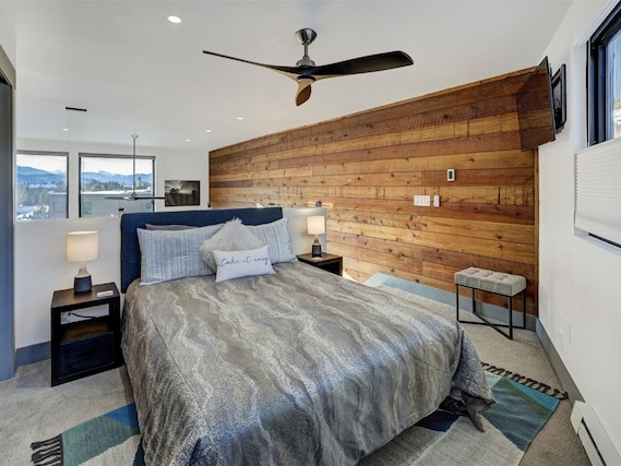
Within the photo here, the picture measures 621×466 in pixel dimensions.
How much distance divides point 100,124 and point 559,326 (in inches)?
268

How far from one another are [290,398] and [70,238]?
2.20 meters

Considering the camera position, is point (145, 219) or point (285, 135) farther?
point (285, 135)

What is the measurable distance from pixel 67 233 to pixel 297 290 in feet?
6.29

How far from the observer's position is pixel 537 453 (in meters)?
1.79

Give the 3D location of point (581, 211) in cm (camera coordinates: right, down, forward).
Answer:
(160, -13, 205)

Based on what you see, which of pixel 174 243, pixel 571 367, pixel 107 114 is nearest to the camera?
pixel 571 367

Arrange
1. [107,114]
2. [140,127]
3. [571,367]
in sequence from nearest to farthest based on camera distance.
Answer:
1. [571,367]
2. [107,114]
3. [140,127]

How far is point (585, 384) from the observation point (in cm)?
202

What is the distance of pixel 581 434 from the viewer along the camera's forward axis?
6.08 ft

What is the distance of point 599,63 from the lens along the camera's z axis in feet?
6.77

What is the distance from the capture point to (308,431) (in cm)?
129

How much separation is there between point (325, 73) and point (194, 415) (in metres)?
2.14

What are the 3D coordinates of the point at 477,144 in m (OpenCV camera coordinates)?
(1.77, -0.94, 3.66)

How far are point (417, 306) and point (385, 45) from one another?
2025 mm

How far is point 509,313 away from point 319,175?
342 centimetres

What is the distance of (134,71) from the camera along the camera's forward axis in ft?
10.7

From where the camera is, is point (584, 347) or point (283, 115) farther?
point (283, 115)

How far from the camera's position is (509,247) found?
3.48 metres

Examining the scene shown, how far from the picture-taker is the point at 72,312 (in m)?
2.80

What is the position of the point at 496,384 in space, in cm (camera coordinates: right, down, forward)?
(130, 107, 243)

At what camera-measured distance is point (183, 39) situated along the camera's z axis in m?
2.60

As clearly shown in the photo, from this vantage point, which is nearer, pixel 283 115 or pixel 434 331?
pixel 434 331
